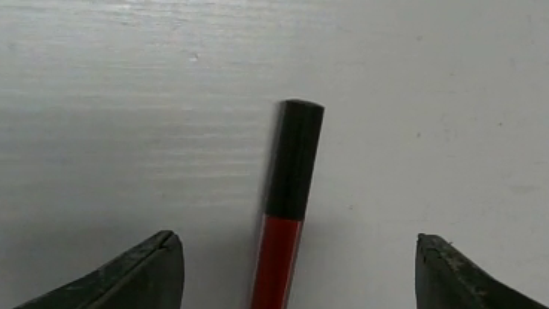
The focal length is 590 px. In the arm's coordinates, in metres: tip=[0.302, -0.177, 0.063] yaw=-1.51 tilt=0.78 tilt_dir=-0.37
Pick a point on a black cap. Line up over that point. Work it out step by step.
Black cap: at (301, 116)
Going straight down, the gripper lands at: (242, 202)
Gap right in the picture ≈ 0.017 m
Gap up in the picture ≈ 0.030 m
Picture right, in the arm's axes = (cos(yaw), sin(yaw)) = (cos(-1.51), sin(-1.51)) = (0.061, -0.998)
Picture up, in the arm's axes = (-sin(yaw), cos(yaw)) = (0.998, 0.061)
Move = gap right × picture right + gap up × picture up = 0.017 × (0.061, -0.998) + 0.030 × (0.998, 0.061) = (0.031, -0.015) m
New position = tip + move = (0.302, -0.177) + (0.031, -0.015) = (0.333, -0.192) m
Distance to move = √(0.031² + (-0.015)²) = 0.034 m
Lined up already (within 0.02 m)? 0.034 ≥ 0.02, so no
